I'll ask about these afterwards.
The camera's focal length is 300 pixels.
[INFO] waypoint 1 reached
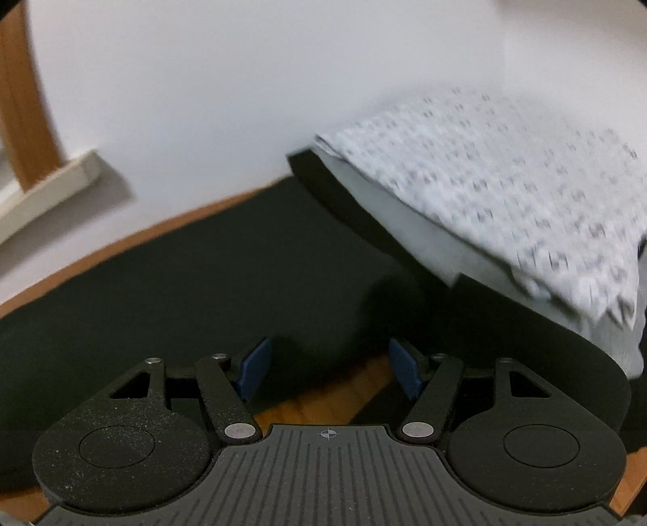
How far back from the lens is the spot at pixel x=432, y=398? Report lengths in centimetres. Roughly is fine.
7 cm
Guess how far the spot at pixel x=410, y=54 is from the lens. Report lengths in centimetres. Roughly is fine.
28 cm
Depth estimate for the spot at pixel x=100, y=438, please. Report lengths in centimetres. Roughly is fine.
4 cm
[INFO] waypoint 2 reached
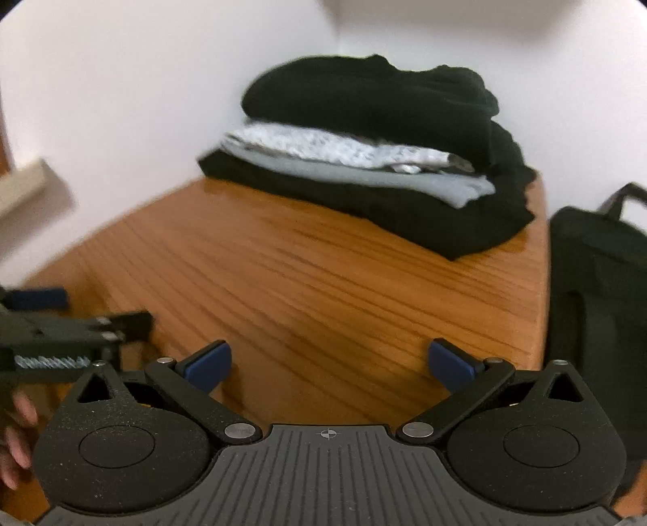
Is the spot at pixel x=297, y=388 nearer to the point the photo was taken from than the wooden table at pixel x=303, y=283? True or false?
true
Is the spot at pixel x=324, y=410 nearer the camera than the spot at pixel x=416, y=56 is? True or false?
true
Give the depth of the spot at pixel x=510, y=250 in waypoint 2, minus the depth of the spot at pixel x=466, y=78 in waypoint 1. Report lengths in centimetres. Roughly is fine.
-8 cm
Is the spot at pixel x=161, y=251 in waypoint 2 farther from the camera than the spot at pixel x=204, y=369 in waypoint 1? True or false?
true
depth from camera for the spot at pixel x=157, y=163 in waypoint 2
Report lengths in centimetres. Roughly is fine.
33 cm
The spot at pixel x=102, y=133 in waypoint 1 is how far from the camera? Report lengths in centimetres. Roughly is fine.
22 cm
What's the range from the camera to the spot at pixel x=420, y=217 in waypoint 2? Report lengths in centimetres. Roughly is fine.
25 cm
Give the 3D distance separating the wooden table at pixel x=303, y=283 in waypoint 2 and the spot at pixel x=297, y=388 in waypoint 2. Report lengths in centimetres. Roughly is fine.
8 cm
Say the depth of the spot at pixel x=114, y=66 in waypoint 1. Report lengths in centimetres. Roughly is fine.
18 cm
